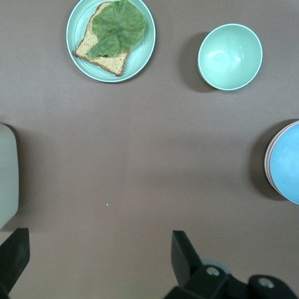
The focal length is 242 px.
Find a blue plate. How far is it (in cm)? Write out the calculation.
Pixel: (295, 163)
Endpoints: (288, 124), (288, 200)
Size in the image = 200 − 124 = 76 px
Actual size ≈ 17.8 cm
Distance from the camera = focal length × actual size / size in the image = 242 × 17.8 / 76 = 56.7 cm
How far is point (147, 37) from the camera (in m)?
0.54
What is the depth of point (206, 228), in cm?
62.8
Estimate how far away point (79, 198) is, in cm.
62.3
